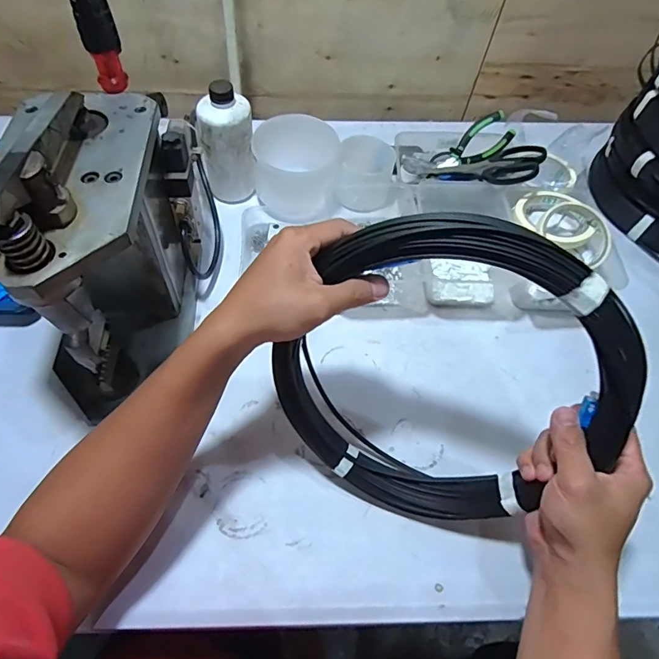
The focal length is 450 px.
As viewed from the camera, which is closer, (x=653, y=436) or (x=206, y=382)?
(x=206, y=382)

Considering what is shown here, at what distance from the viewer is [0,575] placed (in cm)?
26.9

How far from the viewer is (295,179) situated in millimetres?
639

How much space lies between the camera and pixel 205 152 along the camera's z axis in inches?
23.58

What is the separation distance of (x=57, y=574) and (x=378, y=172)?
1.967 ft

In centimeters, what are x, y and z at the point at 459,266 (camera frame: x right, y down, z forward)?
(17.3, -8.5, 61.8)

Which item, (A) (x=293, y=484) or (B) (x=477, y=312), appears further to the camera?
(B) (x=477, y=312)

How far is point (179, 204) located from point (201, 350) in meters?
0.248

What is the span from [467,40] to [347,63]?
0.721 feet

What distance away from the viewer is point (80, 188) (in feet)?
1.197

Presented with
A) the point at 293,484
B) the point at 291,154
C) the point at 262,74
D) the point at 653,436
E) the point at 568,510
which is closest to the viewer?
the point at 568,510

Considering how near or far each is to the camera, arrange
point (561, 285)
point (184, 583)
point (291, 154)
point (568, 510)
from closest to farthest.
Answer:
point (561, 285), point (568, 510), point (184, 583), point (291, 154)

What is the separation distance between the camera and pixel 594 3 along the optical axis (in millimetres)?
779

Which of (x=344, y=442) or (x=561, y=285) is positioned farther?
(x=344, y=442)

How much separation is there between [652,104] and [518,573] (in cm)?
59.7

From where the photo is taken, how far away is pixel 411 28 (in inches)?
31.59

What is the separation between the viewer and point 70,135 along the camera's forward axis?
0.389 metres

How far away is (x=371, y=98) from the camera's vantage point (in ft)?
2.964

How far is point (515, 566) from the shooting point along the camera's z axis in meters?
0.430

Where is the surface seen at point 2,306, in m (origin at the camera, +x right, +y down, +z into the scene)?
(-0.402, -0.028, 0.519)

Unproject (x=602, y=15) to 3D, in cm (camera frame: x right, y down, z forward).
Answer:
(46.4, -53.9, 79.9)

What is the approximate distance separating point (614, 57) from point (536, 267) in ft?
2.679

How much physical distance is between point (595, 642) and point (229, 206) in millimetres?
620
